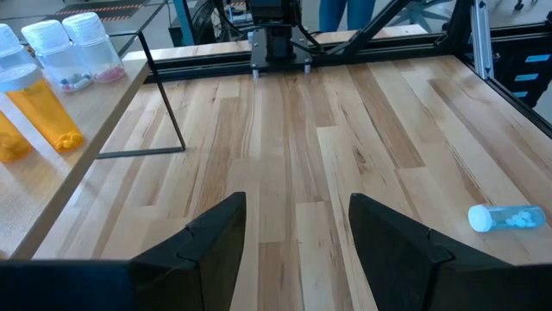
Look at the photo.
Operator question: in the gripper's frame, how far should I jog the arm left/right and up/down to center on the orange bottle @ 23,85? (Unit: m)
0.175 m to the left, 0.038 m up

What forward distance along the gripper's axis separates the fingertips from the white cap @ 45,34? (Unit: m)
0.180 m

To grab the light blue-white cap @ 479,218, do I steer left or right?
right

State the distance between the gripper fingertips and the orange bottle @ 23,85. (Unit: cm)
20.0 cm

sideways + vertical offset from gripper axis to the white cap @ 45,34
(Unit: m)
0.224 m to the left, 0.075 m up

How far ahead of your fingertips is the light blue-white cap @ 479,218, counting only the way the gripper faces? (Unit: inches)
5.9 in

